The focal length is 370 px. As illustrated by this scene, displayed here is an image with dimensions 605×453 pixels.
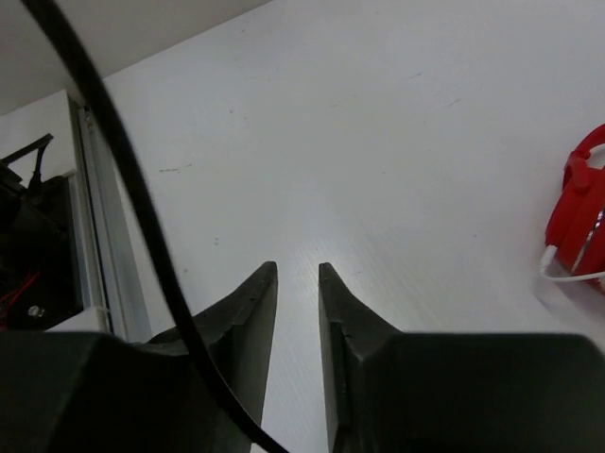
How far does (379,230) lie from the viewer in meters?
0.336

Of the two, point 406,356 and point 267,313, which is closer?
point 406,356

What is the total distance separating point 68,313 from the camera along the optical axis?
0.342 m

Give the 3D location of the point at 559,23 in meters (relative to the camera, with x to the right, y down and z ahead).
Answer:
(0.299, -0.242, 0.442)

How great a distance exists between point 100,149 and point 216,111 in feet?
0.548

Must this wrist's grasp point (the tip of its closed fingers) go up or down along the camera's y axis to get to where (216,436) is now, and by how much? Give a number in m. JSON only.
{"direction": "down", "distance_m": 0.022}

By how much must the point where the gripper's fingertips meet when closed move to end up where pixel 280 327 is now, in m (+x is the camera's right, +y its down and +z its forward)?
(-0.019, 0.067, 0.157)

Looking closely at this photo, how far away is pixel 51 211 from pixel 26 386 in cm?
47.5

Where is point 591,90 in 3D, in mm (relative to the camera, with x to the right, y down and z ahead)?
(288, -138, 377)

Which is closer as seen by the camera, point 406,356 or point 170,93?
point 406,356

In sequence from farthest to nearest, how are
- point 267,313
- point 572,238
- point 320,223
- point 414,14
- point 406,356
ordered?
1. point 414,14
2. point 320,223
3. point 572,238
4. point 267,313
5. point 406,356

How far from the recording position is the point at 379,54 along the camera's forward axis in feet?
1.553

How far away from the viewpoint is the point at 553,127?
36.1cm

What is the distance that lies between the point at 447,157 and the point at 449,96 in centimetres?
8.9

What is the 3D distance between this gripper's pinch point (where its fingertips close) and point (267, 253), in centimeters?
20.0

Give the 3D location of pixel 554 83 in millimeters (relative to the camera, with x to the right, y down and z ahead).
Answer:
(260, -150, 391)

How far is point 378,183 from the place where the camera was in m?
0.364

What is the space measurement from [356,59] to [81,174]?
0.377 m

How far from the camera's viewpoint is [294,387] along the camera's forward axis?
0.914 ft

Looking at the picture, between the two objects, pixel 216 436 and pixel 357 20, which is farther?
pixel 357 20

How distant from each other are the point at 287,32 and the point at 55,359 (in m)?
0.585

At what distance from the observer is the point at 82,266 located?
37.3 cm

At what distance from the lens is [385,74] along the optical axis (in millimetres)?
450

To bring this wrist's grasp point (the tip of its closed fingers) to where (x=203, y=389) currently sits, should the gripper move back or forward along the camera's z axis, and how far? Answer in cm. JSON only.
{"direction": "back", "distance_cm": 9.3}

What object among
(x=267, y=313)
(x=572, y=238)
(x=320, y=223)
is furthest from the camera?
(x=320, y=223)

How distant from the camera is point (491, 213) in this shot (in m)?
0.325

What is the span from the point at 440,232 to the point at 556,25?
32.8 centimetres
